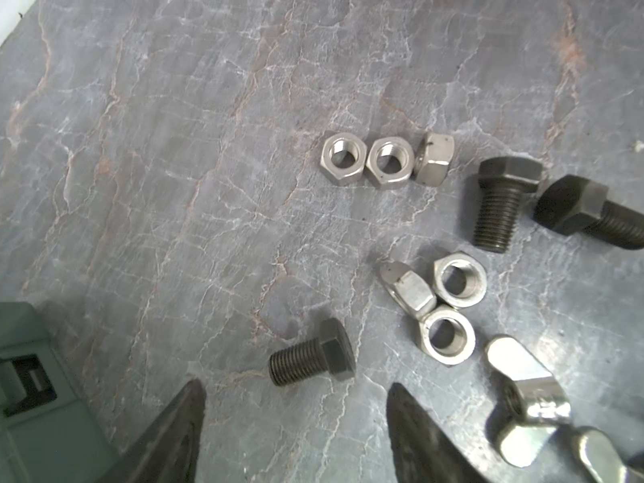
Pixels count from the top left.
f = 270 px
Would the test x < width / 2 evaluate to true for the black bolt at (x=510, y=176)?
(A) yes (B) no
Answer:
B
If air were blown at the black bolt at (x=510, y=176) from the outside inward toward the photo's middle, which way would the black bolt at (x=510, y=176) be pushed, right or left?
(A) right (B) left
Answer:
B
